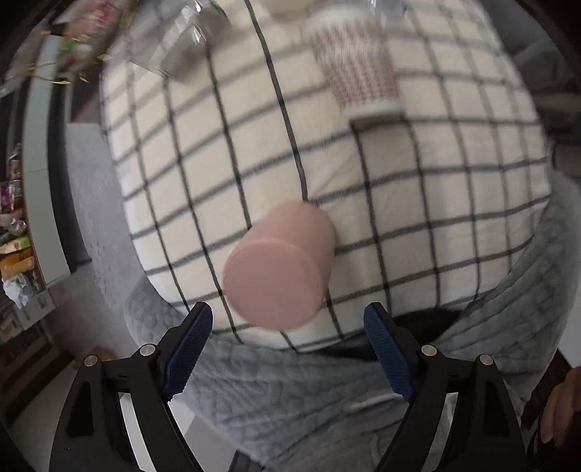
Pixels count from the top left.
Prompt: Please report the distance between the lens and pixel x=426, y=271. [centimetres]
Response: Approx. 20.2 cm

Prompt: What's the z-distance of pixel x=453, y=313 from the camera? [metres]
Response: Approx. 0.220 m

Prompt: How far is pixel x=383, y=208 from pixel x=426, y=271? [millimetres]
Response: Approx. 85 mm

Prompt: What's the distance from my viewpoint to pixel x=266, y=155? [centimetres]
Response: Approx. 19.4 cm

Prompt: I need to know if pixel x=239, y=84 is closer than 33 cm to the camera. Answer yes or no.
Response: Yes

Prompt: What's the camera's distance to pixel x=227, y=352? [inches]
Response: Approx. 9.7 in

